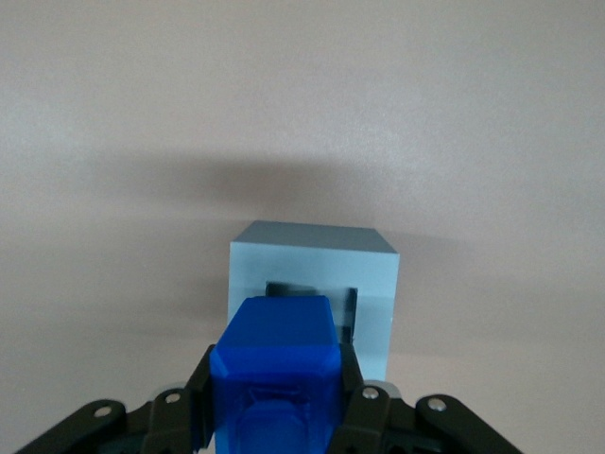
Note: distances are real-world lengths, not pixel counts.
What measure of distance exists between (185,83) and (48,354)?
241mm

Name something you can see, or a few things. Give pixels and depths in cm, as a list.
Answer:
- brown table cover (302, 113): 26.0 cm

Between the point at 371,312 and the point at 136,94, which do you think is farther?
the point at 136,94

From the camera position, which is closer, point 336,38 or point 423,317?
point 336,38

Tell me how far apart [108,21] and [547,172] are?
0.332 meters

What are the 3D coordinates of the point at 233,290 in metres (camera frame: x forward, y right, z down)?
(0.199, -0.040, 0.035)

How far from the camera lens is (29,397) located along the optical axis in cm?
29.7

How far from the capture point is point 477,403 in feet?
0.958

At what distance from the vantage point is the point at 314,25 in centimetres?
25.1

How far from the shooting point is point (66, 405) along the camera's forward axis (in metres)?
0.297

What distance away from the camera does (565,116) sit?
0.258 m

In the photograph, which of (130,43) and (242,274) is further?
(130,43)

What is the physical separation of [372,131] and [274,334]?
17.2 centimetres

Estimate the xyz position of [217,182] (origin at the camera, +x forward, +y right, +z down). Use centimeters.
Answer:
(26.8, -6.5, -3.3)

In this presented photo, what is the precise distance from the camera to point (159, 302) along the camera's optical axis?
283mm

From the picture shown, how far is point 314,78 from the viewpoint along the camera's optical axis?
0.840 ft

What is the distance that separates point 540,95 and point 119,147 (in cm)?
30.5

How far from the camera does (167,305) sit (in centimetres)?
28.3
